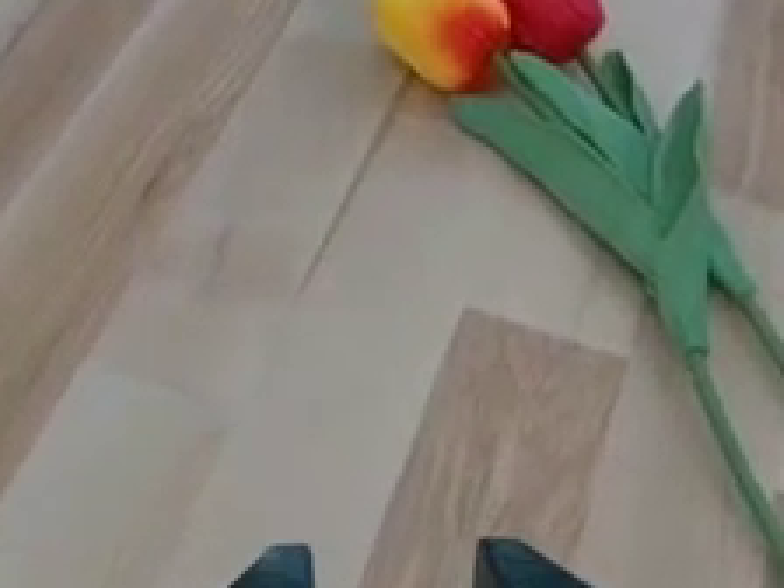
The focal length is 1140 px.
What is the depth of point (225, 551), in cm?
26.8
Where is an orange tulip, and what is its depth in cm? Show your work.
Position in the image: (446, 22)
Endpoints: (379, 36), (509, 36)
Size in the image = 509 - 379 = 130 px
Real size: about 4.0 cm
Distance = focal length * real size / size in the image = 1140 * 4.0 / 130 = 35.1 cm
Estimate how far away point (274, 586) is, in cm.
9.4
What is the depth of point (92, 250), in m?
0.316
